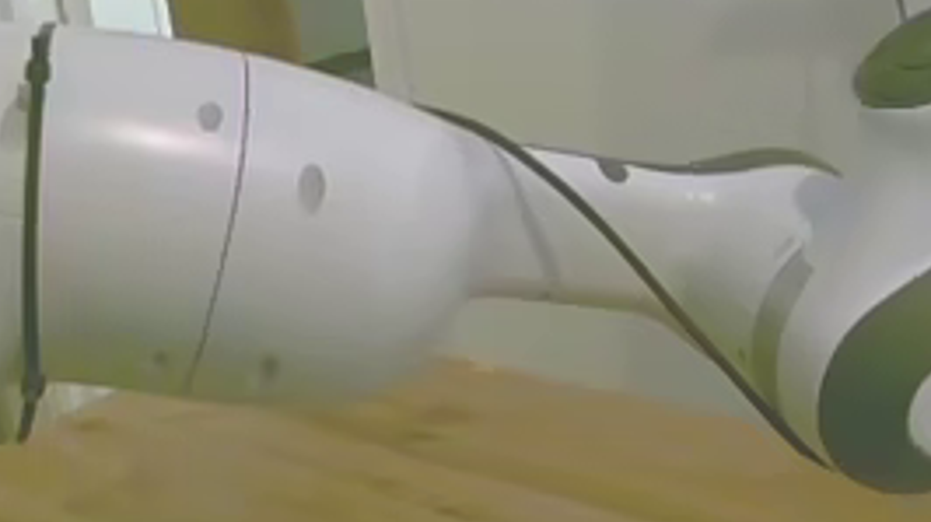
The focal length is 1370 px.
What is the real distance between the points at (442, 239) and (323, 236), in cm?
4.5
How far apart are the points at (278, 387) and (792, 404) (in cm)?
18.9
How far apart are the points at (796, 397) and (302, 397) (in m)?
0.178
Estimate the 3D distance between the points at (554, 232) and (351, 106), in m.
0.150
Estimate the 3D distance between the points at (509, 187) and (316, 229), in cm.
14.4
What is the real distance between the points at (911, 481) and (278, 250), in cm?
24.4
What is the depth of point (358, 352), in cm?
40.9
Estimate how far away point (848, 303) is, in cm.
47.3
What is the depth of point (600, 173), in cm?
55.3
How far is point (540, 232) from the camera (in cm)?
54.0
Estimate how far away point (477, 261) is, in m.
0.518
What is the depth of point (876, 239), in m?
0.474
